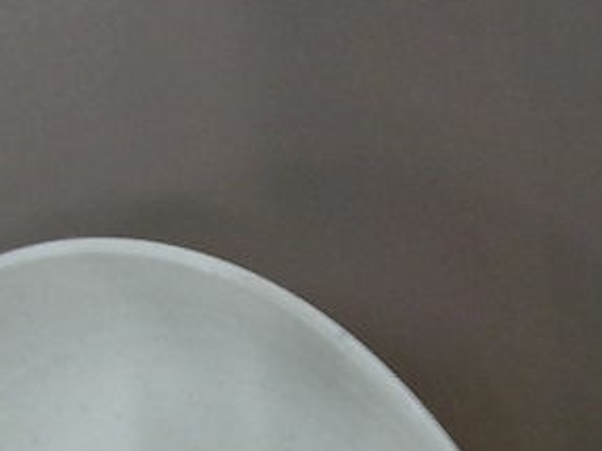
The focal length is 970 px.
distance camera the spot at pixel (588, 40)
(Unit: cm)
17.7 centimeters.

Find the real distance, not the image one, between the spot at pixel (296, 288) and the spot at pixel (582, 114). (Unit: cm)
6.9 centimeters.

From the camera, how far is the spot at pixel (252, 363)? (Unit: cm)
19.7 centimeters.

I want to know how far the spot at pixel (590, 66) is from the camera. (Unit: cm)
17.7 centimeters.

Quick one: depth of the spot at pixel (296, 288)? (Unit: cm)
20.5 centimeters.

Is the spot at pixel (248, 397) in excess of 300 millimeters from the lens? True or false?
False.

